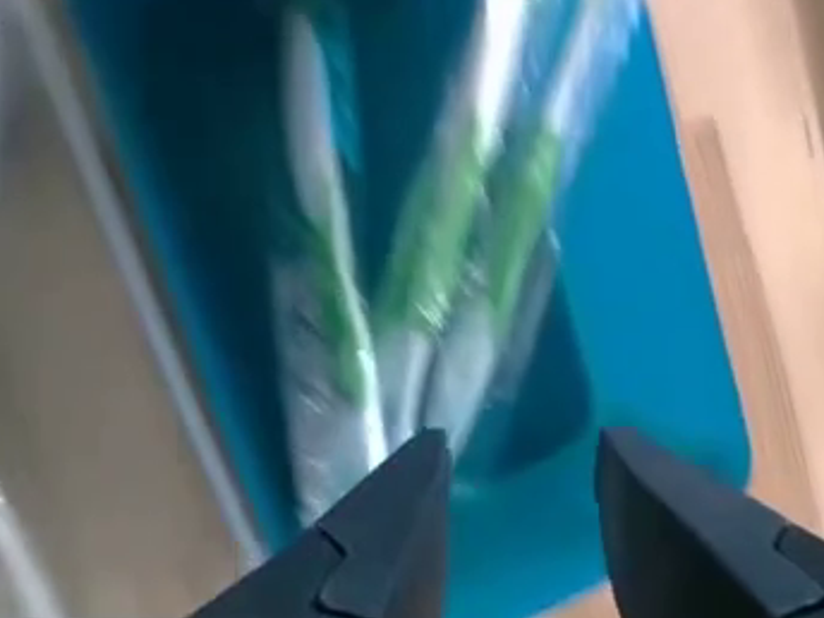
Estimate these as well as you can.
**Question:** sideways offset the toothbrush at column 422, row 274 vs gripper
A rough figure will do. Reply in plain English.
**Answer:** Seen from the wrist camera, the toothbrush at column 422, row 274 is offset from the fingertips by 2 centimeters left.

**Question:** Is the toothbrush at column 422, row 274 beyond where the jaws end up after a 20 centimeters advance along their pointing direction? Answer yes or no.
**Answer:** no

